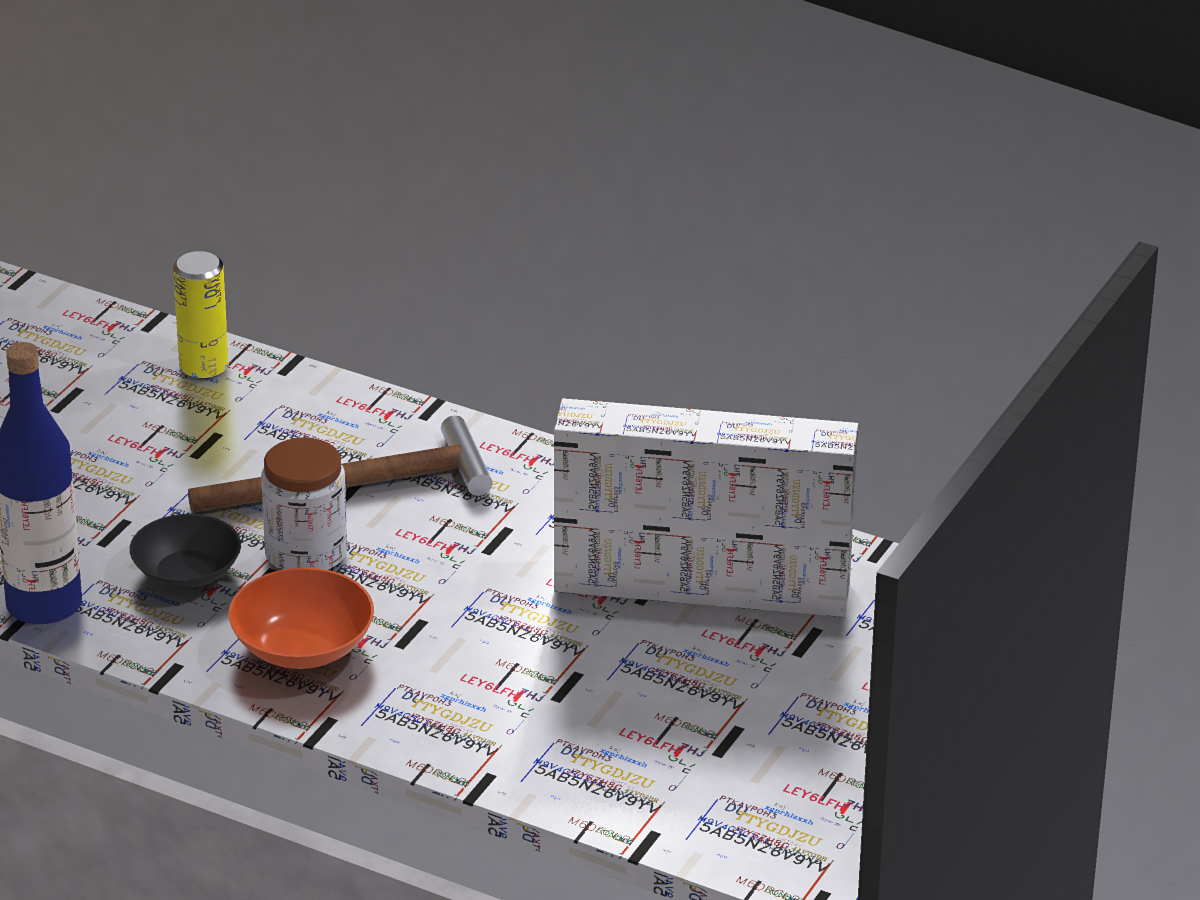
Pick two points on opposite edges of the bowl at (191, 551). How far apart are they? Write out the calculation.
Physical span ~ 11.0 cm
Edge pixels: (129, 551), (239, 551)
Span in pixels = 239 - 129 = 110 px
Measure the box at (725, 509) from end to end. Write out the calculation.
Physical span ~ 29.4 cm
Edge pixels: (554, 495), (852, 520)
Span in pixels = sqrt((852 - 554)**2 + (520 - 495)**2) = 299 px
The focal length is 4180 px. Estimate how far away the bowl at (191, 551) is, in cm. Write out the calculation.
Distance from the camera = focal length * physical span / span in pixels = 4180 * 11.0 / 110 = 418.0 cm
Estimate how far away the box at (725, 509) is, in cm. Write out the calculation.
Distance from the camera = focal length * physical span / span in pixels = 4180 * 29.4 / 299 = 411.0 cm
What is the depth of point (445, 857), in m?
5.28
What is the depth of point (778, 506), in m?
4.08
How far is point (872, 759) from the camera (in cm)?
362.2
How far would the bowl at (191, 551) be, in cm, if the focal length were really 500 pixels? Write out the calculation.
Distance from the camera = focal length * physical span / span in pixels = 500 * 11.0 / 110 = 50.0 cm
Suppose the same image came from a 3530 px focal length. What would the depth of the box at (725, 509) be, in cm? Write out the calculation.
Distance from the camera = focal length * physical span / span in pixels = 3530 * 29.4 / 299 = 347.1 cm
